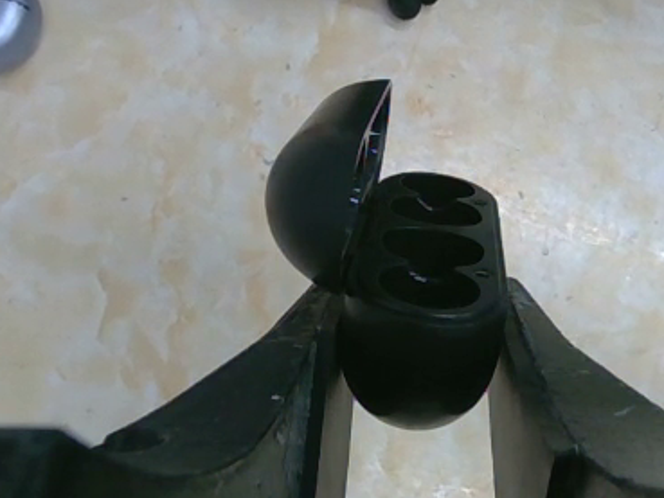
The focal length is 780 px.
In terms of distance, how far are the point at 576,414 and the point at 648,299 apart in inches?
11.36

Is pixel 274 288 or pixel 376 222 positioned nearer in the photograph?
pixel 376 222

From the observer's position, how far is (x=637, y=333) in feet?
1.116

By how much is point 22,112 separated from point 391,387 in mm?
273

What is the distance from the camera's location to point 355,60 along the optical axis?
1.171 feet

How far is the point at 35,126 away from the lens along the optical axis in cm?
33.8

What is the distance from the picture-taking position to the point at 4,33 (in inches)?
12.68

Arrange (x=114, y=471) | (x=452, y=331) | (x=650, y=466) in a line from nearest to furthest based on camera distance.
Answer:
(x=114, y=471)
(x=650, y=466)
(x=452, y=331)

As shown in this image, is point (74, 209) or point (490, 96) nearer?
point (74, 209)

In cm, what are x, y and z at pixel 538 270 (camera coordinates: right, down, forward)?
(9.3, 1.0, 34.3)

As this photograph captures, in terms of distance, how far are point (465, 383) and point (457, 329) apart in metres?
0.011

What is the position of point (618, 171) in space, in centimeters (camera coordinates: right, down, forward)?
(13.6, -3.7, 35.6)

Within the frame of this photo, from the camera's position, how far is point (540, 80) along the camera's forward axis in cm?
36.3

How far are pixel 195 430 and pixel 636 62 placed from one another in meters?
0.353

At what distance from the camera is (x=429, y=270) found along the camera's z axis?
0.132m

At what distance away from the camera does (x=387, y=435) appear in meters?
0.323

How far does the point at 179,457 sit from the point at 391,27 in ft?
1.047

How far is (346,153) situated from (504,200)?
23.7cm

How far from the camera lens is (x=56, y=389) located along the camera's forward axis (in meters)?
0.318

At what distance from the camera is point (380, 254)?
0.123 m

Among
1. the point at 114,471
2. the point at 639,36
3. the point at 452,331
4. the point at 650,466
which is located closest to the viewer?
the point at 114,471

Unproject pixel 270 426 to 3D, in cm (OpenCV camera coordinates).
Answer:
(-0.6, 1.7, 7.9)

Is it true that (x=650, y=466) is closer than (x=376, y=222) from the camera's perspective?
Yes
